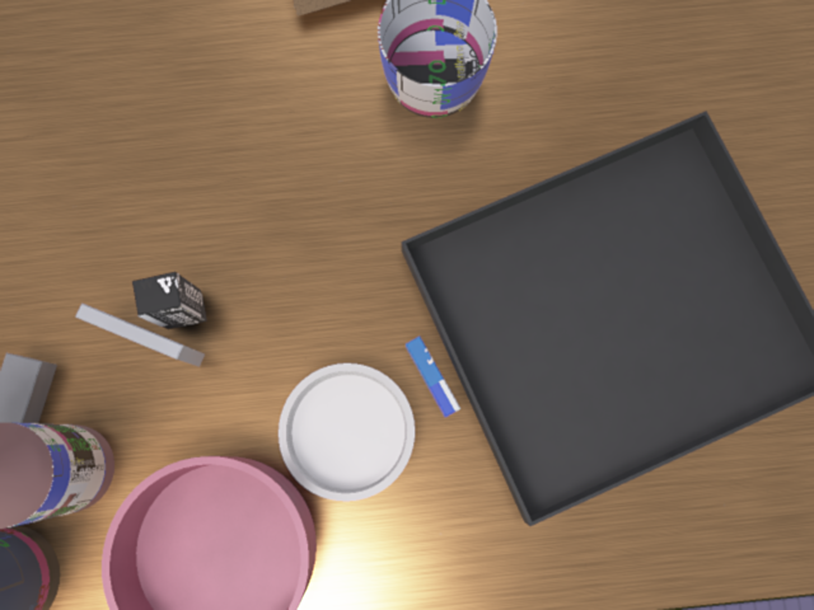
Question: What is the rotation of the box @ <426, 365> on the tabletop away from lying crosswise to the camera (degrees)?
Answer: around 61°

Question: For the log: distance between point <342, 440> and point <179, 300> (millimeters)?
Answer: around 133 mm

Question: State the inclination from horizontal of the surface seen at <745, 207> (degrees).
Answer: around 89°

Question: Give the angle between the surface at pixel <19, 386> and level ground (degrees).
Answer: around 0°

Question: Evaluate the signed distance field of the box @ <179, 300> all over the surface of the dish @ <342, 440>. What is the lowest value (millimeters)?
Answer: around 76 mm

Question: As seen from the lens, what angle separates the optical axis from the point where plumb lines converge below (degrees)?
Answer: around 10°

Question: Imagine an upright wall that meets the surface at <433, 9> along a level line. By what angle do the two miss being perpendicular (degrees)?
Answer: around 85°

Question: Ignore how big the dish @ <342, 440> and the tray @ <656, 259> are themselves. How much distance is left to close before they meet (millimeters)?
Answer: around 36 mm

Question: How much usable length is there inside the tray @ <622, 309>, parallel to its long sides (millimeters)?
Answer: around 212 mm

